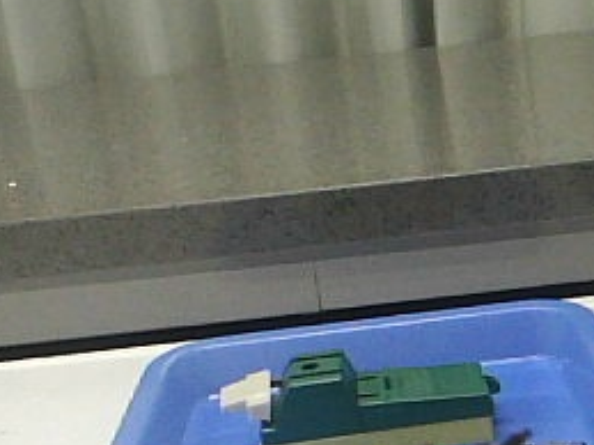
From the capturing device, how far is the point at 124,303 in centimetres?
77.4

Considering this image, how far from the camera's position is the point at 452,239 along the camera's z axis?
74.2 cm

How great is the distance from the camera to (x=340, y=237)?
746mm

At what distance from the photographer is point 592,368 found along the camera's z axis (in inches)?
22.77

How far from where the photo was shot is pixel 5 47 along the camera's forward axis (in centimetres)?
134.4

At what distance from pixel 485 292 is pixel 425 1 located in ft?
2.062

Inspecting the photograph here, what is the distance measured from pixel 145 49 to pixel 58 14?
111 millimetres

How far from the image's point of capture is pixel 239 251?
29.70 inches

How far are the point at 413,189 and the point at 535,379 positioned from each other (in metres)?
0.162

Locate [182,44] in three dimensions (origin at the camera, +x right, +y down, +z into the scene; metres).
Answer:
(-0.129, -0.203, 1.330)

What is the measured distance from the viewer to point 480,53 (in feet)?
3.934

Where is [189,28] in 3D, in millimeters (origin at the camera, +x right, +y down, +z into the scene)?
(-121, -222, 1332)

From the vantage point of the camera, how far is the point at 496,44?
49.38 inches

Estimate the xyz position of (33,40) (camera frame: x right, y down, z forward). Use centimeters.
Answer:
(-29.5, -20.5, 133.7)

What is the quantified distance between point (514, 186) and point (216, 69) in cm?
65.6

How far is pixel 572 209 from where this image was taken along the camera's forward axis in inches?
28.69
